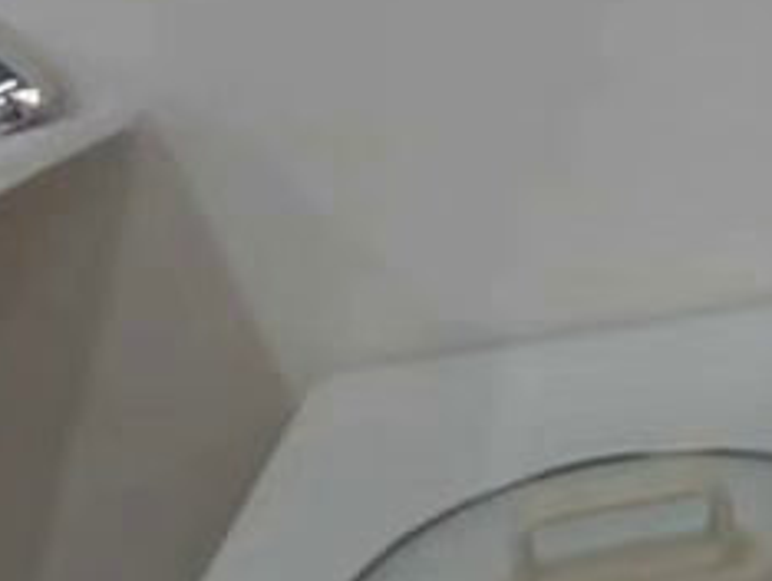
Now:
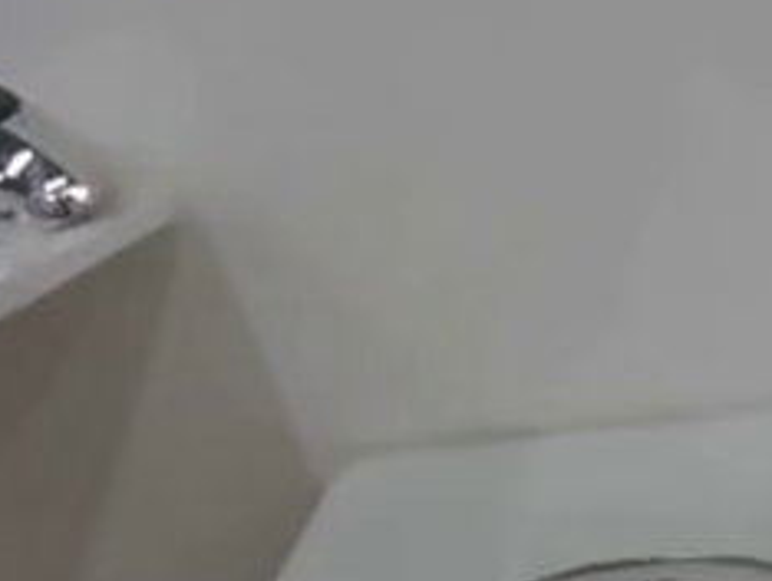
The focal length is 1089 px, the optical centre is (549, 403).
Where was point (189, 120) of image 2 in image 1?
[143, 20]
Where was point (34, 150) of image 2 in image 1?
out of view
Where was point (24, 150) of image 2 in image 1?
out of view
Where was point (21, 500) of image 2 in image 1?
out of view
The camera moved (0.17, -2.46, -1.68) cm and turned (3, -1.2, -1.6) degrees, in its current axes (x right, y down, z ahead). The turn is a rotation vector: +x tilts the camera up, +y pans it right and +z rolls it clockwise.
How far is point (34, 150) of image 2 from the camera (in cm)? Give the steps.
In image 1: out of view, so can't triangulate
Depth: about 63.7 cm
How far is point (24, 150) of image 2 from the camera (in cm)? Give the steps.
In image 1: out of view, so can't triangulate
Depth: about 63.6 cm
